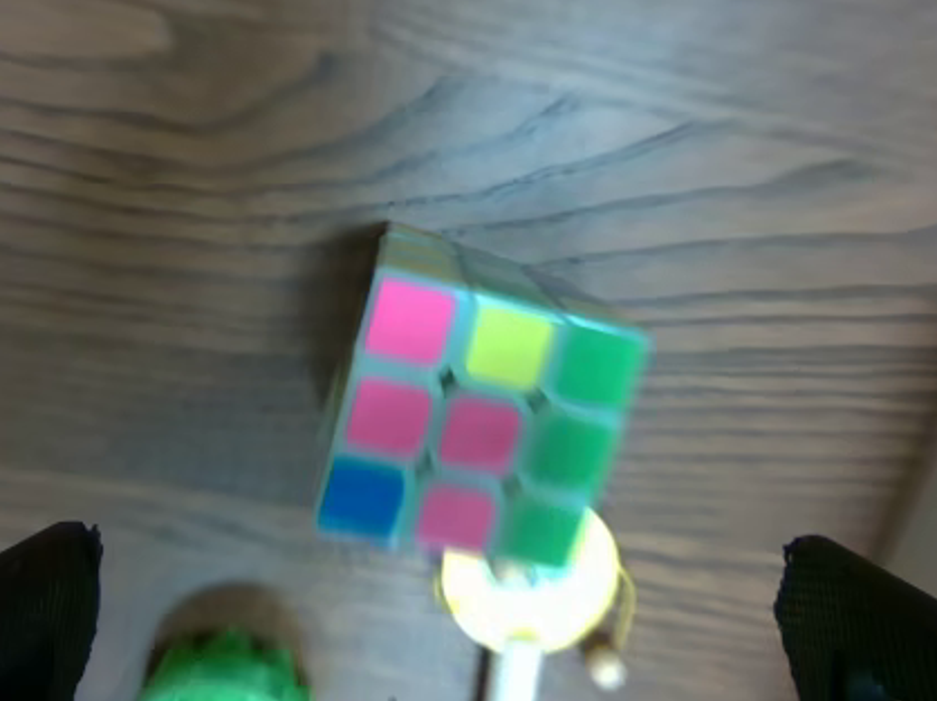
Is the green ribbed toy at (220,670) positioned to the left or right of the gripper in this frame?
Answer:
Left
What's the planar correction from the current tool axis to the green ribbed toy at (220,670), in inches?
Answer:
Left 2.4 inches, then down 4.1 inches
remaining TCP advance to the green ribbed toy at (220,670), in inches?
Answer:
2.4 inches
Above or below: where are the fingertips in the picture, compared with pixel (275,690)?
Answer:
Above
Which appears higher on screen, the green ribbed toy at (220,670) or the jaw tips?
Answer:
The jaw tips
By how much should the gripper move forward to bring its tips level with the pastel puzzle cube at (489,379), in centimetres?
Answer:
5.0 centimetres
